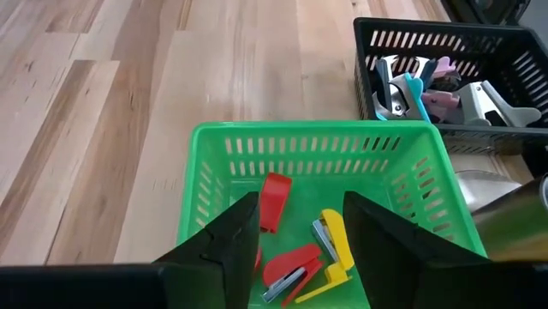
Q: What's the distance from the claw tips to the yellow stapler @ 336,249?
A: roughly 3 inches
Q: Using the camera on the wrist, should the hand be nudged up or down to point right at the black basket @ 445,77?
A: up
Q: how far forward must the claw go to be level with the black basket @ 445,77
A: roughly 6 inches
Q: With respect to the gripper, is the black basket @ 445,77 located on the left or on the right?
A: right
